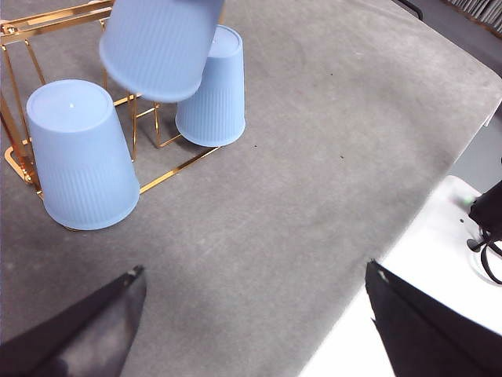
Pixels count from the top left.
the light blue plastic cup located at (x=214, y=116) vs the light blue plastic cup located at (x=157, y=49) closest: The light blue plastic cup located at (x=157, y=49).
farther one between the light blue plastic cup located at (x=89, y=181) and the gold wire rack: The gold wire rack.
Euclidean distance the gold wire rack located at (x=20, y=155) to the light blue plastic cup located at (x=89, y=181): 3.8 inches.
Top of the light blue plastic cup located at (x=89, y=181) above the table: 5.9 inches.
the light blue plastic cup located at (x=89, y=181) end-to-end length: 5.0 inches.
